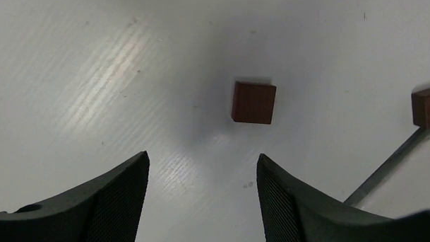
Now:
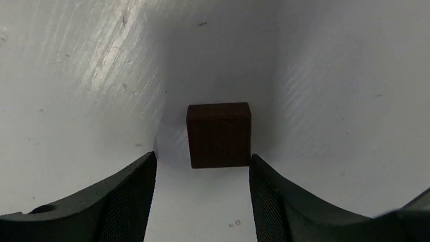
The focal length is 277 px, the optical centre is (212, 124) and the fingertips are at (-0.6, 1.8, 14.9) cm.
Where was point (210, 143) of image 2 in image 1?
[250, 103]
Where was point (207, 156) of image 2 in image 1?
[245, 110]
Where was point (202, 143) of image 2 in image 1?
[245, 103]
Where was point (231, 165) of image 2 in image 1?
[260, 122]
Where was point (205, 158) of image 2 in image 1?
[244, 112]
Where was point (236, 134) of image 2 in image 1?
[267, 98]
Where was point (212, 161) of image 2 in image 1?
[248, 115]
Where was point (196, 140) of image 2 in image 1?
[240, 98]
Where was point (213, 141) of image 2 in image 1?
[252, 102]
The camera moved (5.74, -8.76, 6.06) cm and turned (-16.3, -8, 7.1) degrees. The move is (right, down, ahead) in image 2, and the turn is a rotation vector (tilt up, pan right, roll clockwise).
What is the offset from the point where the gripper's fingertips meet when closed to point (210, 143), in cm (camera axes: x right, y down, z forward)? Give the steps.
Match in image 1: (250, 103)
Lens distortion: small
With the camera's turn undone = (250, 103) rotated by (16.3, 8, -7.1) degrees = (286, 10)
Parallax in y = 10 - 143 = -133 px
Pixels from centre = 10 - 124 = -114 px
Depth = (focal length * move down - pixels from centre * move ahead) / parallax = (277 * (-8.76) - (-114) * 6.06) / (-133) = (-2426.52 - (-690.84)) / (-133) = -1735.68 / (-133) = 13.1 cm
Right of the camera = (x - centre x) * depth / focal length = (210 - 212) * 13.1 / 277 = -0.1 cm
Down from the camera = (y - centre y) * depth / focal length = (143 - 124) * 13.1 / 277 = 0.9 cm
From the fingertips = (right, down, depth) - fingertips = (-0.1, 0.9, 13.1) - (-0.6, 1.8, 14.9) = (0.5, -0.9, -1.8) cm
Between the fingers? no
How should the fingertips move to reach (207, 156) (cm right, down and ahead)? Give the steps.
Match in image 1: (245, 110)
Lens distortion: small
With the camera's turn undone = (245, 110) rotated by (16.3, 8, -7.1) degrees = (281, 19)
Parallax in y = 19 - 156 = -137 px
Pixels from centre = 19 - 124 = -105 px
Depth = (focal length * move down - pixels from centre * move ahead) / parallax = (277 * (-8.76) - (-105) * 6.06) / (-137) = (-2426.52 - (-636.3)) / (-137) = -1790.22 / (-137) = 13.1 cm
Right of the camera = (x - centre x) * depth / focal length = (207 - 212) * 13.1 / 277 = -0.2 cm
Down from the camera = (y - centre y) * depth / focal length = (156 - 124) * 13.1 / 277 = 1.5 cm
From the fingertips = (right, down, depth) - fingertips = (-0.2, 1.5, 13.1) - (-0.6, 1.8, 14.9) = (0.4, -0.3, -1.8) cm
Between the fingers? maybe
